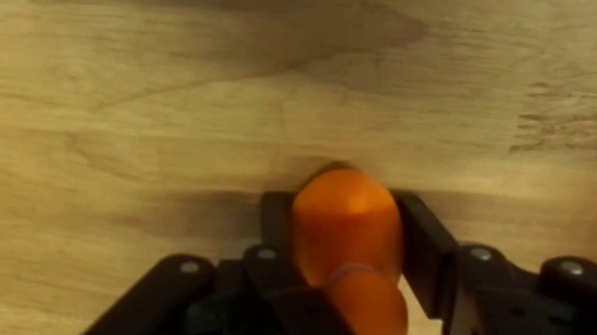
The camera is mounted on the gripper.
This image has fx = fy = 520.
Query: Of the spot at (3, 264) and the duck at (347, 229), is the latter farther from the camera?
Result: nope
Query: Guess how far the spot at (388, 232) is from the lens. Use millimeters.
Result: 153 mm
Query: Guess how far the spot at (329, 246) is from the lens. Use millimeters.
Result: 148 mm
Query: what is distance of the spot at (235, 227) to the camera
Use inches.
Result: 7 in
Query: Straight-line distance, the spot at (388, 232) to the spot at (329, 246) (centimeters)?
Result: 2 cm
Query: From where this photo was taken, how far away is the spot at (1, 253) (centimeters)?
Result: 17 cm
